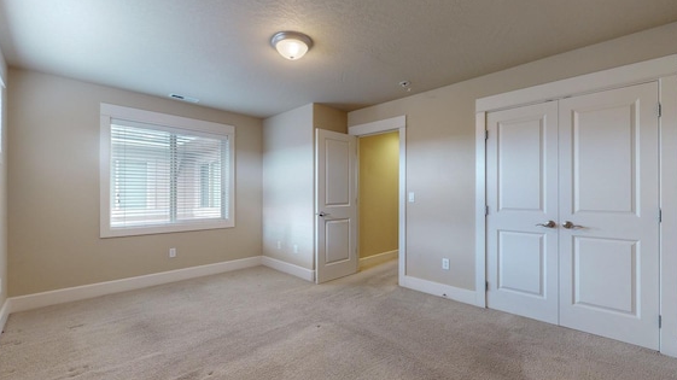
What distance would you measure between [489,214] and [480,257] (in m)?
0.47

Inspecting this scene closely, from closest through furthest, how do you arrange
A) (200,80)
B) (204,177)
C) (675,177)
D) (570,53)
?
1. (675,177)
2. (570,53)
3. (200,80)
4. (204,177)

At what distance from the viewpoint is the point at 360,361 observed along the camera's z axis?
2.18 m

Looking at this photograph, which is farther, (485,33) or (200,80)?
(200,80)

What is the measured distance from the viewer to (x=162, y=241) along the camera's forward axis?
12.9 ft

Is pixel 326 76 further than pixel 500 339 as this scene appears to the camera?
Yes

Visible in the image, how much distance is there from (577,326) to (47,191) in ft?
17.5

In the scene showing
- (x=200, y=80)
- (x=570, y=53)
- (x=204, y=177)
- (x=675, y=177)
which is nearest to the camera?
(x=675, y=177)

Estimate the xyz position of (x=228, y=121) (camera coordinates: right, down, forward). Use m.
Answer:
(-1.71, -1.06, 4.63)

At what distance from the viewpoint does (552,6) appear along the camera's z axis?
2137mm

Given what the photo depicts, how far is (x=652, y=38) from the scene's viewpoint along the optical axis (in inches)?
97.2

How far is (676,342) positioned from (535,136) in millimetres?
1843

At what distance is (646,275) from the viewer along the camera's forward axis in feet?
8.09

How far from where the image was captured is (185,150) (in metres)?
4.24

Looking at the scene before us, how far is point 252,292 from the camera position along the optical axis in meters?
3.60

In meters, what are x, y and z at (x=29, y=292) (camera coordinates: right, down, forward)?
(-3.20, 1.06, 2.99)

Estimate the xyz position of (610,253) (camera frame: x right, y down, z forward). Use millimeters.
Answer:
(2225, 529, 2617)

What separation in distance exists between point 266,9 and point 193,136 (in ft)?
9.14

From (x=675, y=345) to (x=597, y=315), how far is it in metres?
0.44

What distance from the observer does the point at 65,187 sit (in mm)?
3215

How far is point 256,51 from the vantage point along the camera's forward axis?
2.68 m

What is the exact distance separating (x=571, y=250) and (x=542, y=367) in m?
1.13

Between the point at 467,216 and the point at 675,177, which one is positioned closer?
the point at 675,177
